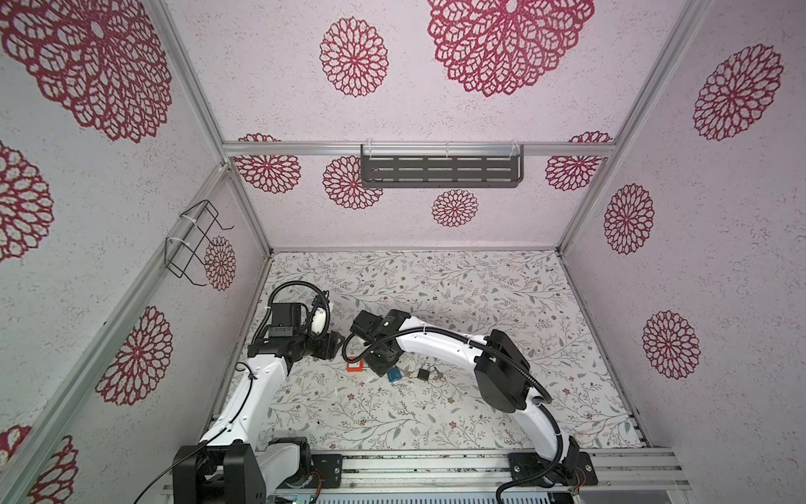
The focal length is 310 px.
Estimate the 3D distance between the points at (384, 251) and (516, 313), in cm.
54.1
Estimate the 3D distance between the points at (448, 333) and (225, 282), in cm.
77.1
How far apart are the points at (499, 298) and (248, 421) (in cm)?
86.9
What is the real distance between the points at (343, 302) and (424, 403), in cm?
43.6
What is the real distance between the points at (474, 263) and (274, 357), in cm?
83.8
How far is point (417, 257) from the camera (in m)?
1.217
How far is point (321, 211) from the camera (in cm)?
113.8
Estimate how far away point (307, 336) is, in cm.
72.2
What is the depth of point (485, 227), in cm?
121.3
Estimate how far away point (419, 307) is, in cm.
107.2
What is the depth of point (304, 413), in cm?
84.5
